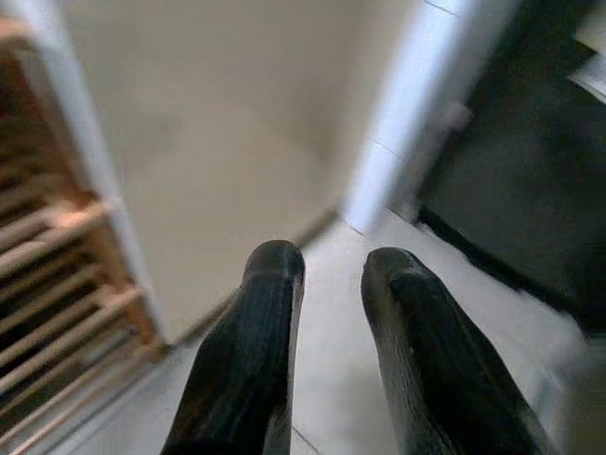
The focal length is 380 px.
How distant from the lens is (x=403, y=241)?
109.0 centimetres

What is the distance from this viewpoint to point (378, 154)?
0.898 metres

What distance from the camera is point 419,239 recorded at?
109.4 cm

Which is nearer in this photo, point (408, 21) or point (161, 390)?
point (408, 21)

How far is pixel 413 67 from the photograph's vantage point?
74.4 cm

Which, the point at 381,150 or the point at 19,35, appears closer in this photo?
the point at 19,35

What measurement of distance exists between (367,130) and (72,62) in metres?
0.599

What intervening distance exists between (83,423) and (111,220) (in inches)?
20.23

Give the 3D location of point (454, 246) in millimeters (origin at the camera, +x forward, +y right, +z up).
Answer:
(1100, 433, -69)

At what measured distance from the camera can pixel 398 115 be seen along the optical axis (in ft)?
2.715

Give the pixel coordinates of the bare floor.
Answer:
(331, 380)

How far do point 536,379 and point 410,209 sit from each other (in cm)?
50.7

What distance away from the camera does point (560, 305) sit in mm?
974

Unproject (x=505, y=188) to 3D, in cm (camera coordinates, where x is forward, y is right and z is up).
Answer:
(90.5, 47.7, 8.2)

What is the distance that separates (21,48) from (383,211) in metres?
0.888

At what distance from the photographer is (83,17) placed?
0.866 feet

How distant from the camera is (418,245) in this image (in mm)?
1094

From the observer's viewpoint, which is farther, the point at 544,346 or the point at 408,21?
the point at 544,346
